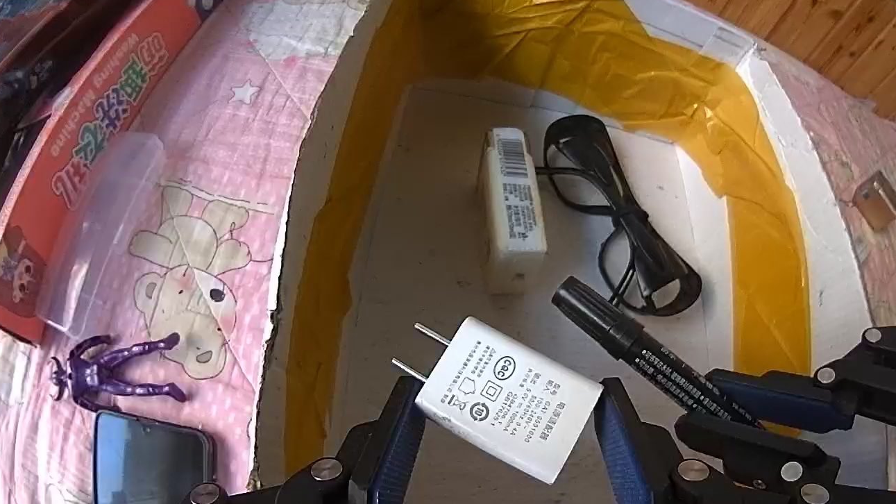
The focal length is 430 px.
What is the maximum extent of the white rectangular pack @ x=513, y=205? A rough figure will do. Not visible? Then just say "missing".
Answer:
88 millimetres
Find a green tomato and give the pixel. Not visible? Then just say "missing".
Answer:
missing
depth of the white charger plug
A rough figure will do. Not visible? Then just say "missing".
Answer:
107 millimetres
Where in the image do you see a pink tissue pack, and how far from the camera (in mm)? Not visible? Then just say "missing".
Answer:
missing
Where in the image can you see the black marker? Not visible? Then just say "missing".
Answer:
x=624, y=339
